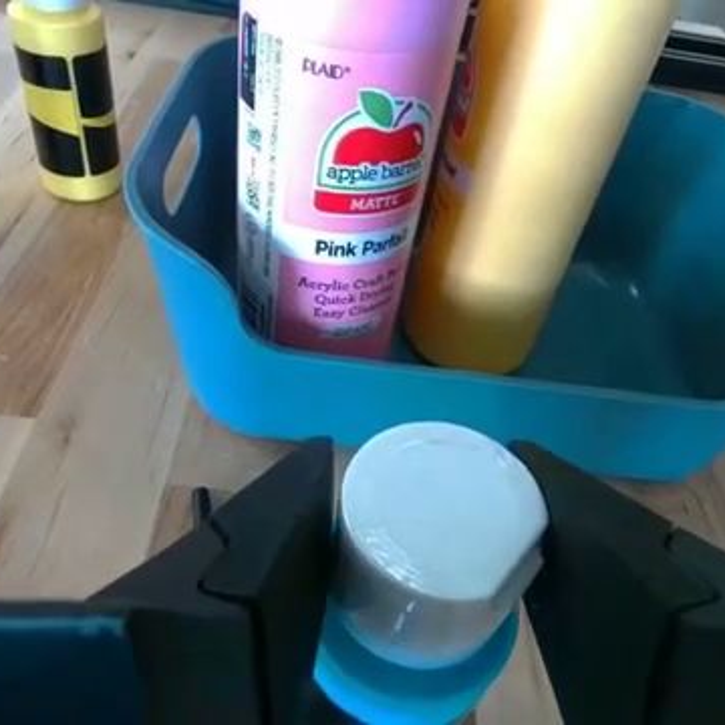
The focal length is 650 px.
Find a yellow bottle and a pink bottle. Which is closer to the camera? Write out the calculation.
Yellow bottle: at (79, 162), depth ≈ 27.1 cm
Pink bottle: at (347, 61), depth ≈ 12.8 cm
Comparison: 12.8 < 27.1
Closer: pink bottle
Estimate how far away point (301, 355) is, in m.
0.16
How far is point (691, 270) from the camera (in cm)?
25.4
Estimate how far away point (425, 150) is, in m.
0.15
